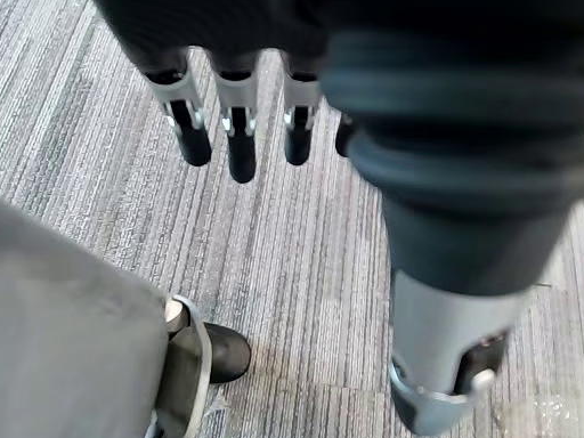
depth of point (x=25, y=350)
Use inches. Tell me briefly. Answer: 3.0 inches or so.
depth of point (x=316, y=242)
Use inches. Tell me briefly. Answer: 19.3 inches or so.
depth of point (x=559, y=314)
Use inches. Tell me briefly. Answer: 21.4 inches or so.
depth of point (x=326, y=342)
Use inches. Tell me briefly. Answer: 17.5 inches or so.
